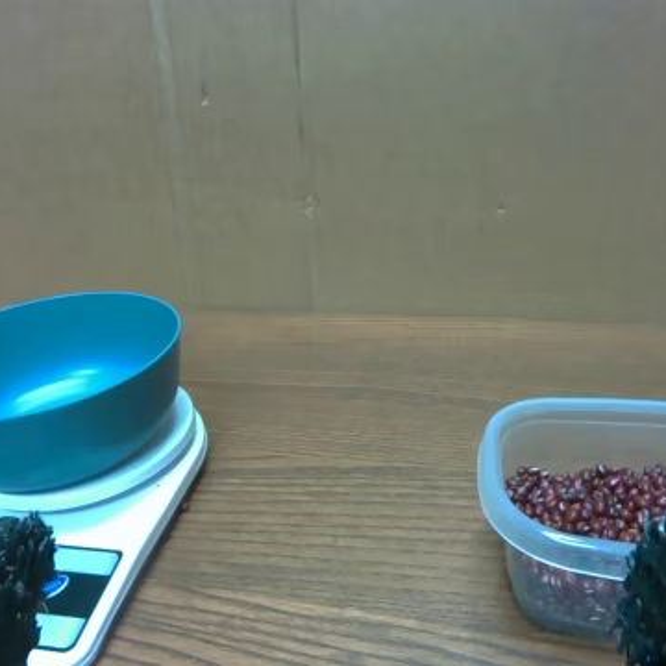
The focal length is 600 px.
### Please estimate how far the white scale at pixel (93, 528) lies ahead of the gripper tips along its pointing axis. Reply in plain English.
7.3 in from the fingertips.

### Is the blue bowl at pixel (37, 391) less than 30 in from the gripper's fingertips? Yes or no?
yes

### Horizontal alignment with the white scale at pixel (93, 528) requires moving which way, left or right? Reply in plain English.
Left for the white scale at pixel (93, 528).

